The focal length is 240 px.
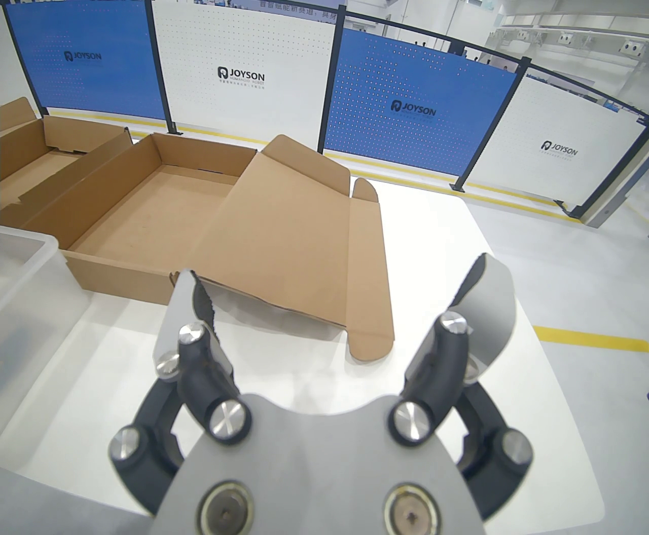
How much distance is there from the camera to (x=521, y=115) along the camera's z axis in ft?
6.315

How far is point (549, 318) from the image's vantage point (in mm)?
1396

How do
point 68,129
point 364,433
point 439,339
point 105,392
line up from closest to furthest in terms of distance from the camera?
point 364,433, point 439,339, point 105,392, point 68,129

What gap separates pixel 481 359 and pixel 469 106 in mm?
2559

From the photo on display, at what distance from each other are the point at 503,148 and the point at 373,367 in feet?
8.810

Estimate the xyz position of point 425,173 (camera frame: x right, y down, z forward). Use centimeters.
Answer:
(103.0, -86.4, 244.6)

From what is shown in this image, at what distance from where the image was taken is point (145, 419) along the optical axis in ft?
0.225

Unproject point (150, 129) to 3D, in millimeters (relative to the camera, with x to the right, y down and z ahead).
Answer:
(-1711, -1271, 2290)

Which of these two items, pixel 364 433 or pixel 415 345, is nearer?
pixel 364 433

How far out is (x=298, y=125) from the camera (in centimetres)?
223.6

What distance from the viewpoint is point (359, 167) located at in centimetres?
234.1

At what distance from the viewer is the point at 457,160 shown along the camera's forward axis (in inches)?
90.36

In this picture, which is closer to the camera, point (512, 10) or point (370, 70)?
point (370, 70)

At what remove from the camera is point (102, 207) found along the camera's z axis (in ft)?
1.213

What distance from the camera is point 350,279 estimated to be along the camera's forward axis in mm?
361

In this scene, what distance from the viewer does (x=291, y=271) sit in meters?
0.319

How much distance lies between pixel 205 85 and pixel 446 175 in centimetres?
241.9

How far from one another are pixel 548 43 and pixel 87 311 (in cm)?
352.0

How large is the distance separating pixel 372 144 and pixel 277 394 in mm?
2443

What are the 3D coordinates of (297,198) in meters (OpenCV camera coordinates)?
(-0.046, -0.104, 0.422)

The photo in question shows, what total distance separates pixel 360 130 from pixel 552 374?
2328mm

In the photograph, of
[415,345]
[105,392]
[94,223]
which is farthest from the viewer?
[94,223]

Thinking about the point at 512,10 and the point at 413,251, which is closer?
the point at 413,251
